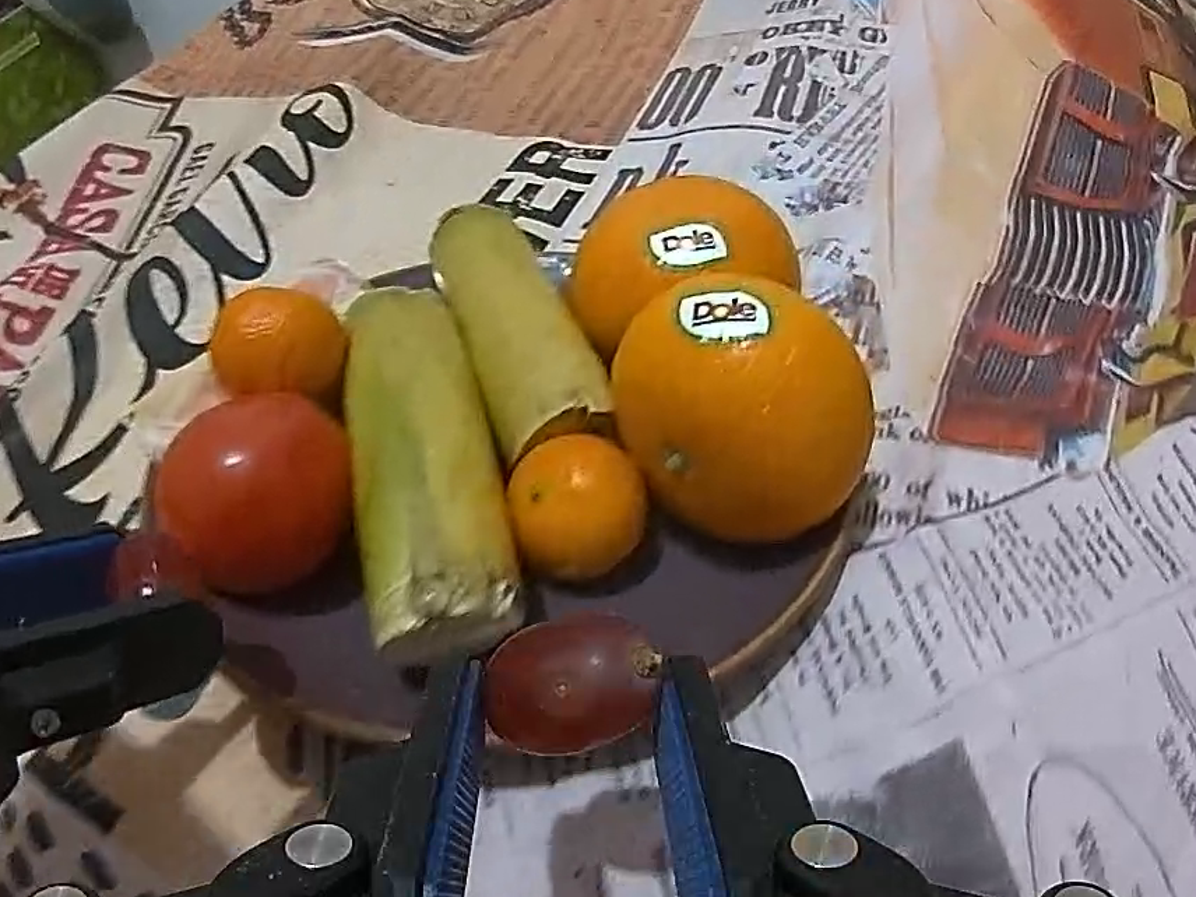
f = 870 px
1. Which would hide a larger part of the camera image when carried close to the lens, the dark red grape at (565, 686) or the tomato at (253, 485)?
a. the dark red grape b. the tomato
b
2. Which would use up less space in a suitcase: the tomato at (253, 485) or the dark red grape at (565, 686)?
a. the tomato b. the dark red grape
b
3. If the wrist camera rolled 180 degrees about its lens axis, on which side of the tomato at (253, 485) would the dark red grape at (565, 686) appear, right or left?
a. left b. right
a
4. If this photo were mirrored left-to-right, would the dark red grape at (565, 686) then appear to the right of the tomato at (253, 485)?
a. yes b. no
b
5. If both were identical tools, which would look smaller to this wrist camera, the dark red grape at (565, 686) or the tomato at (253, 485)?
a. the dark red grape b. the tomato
b
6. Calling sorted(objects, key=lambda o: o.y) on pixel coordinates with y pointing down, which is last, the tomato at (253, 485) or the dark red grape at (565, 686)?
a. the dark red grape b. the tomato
a
